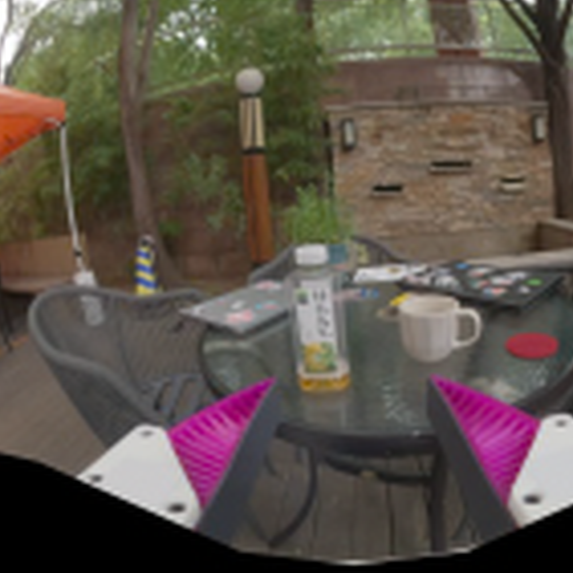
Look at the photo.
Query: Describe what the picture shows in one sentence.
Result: A gripper with pink-lined fingers faces a round glass patio table holding a bottle, a mug, a red disc and sticker-covered laptops, with chairs, trees and a stone wall behind.
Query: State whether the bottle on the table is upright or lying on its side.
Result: Upright
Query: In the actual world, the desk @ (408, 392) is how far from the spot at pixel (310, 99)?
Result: Just about 3.00 m.
